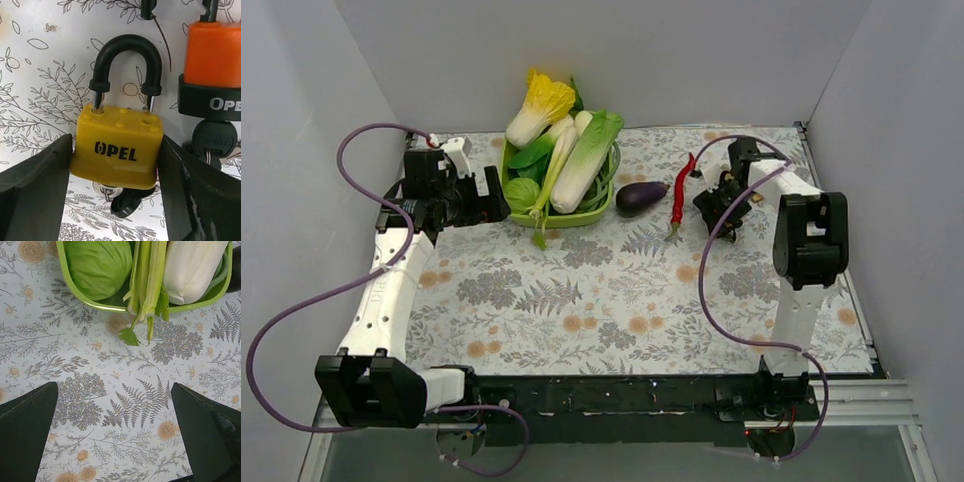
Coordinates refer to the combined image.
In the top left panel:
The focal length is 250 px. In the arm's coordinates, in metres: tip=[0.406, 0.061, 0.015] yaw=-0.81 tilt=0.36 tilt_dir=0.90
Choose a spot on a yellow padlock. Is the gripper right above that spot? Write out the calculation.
Yellow padlock: at (116, 150)
Spot straight below the gripper: (114, 139)
Error right in the picture ≈ 0.003 m
Error up in the picture ≈ 0.011 m (measured parallel to the ground, though from here the point appears below the landing spot)
Picture right, in the arm's axes = (cos(yaw), sin(yaw)) = (cos(-0.81), sin(-0.81)) = (0.689, -0.724)
Picture up, in the arm's axes = (-sin(yaw), cos(yaw)) = (0.724, 0.689)
Move = error right × picture right + error up × picture up = 0.003 × (0.689, -0.724) + 0.011 × (0.724, 0.689) = (0.010, 0.005) m
Target = tip + move = (0.406, 0.061) + (0.010, 0.005) = (0.416, 0.066) m
Length of the move = √(0.010² + 0.005²) = 0.011 m
Lined up (within 0.02 m)? 0.011 < 0.02, so yes
